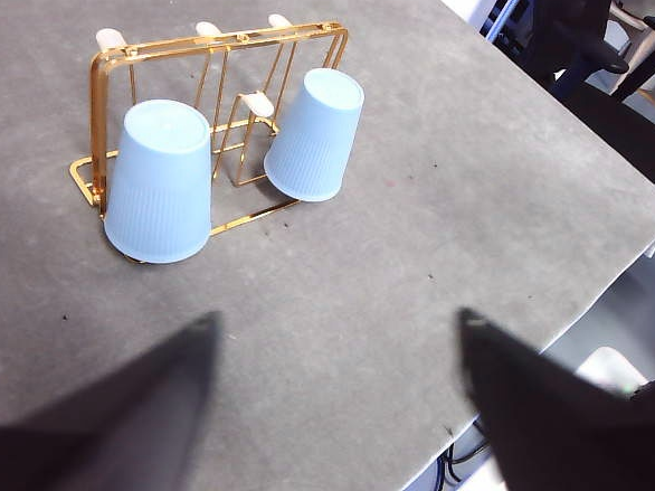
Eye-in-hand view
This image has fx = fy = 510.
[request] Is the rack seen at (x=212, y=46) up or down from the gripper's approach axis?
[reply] up
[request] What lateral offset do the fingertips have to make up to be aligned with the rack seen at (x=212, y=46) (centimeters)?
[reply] 9.5 left
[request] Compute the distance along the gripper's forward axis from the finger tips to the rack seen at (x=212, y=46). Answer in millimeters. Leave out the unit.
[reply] 293
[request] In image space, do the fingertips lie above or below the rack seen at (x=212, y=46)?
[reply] below
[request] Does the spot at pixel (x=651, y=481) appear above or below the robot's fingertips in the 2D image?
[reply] below
